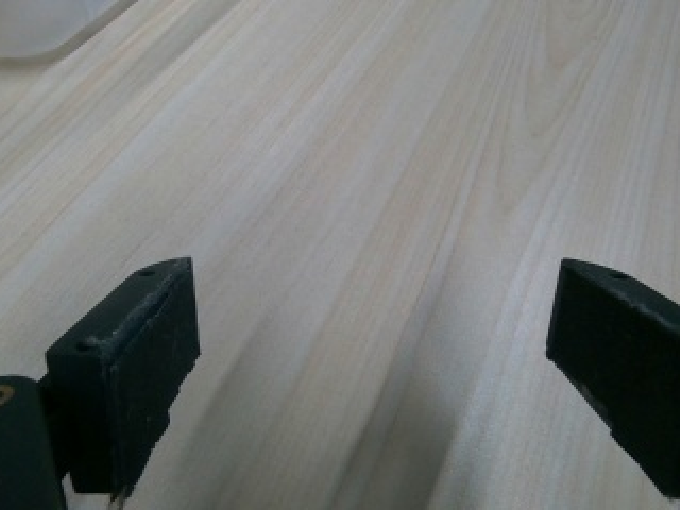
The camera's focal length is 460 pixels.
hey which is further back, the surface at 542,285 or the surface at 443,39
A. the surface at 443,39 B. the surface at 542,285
A
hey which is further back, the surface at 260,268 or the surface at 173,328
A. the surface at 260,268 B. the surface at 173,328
A
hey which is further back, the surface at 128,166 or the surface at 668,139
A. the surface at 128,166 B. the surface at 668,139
B
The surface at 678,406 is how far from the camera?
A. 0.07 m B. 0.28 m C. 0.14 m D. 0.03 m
A
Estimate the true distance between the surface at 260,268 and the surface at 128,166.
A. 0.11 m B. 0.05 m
B
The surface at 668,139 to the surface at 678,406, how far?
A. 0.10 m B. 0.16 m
B
